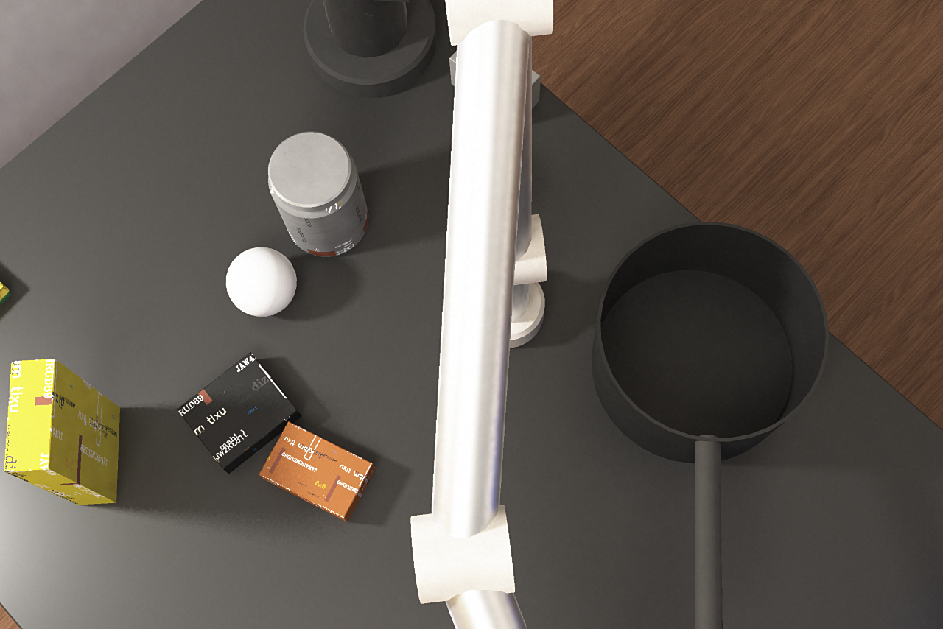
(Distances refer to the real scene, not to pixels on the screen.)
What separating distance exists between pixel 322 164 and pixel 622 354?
1.101ft

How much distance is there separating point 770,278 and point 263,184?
511 millimetres

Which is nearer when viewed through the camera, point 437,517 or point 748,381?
point 437,517

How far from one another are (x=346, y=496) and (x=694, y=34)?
1.196 metres

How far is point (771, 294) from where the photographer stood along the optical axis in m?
1.130

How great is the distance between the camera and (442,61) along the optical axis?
1250 mm

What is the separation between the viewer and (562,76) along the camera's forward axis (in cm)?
196.0

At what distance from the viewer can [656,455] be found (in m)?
1.117

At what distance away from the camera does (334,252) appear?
1.173 metres

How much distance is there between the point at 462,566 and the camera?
75.2cm

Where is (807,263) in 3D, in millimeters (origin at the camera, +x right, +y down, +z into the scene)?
(522, -79, 1850)

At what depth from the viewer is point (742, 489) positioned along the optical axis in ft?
3.625

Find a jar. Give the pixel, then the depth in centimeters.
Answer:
(318, 194), 107.0 centimeters

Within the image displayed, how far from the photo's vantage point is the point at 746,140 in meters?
1.917

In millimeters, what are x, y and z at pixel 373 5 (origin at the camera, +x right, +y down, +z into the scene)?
(-92, -292, 1127)

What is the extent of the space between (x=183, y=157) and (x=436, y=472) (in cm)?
59.7

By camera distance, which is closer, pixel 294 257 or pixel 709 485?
pixel 709 485
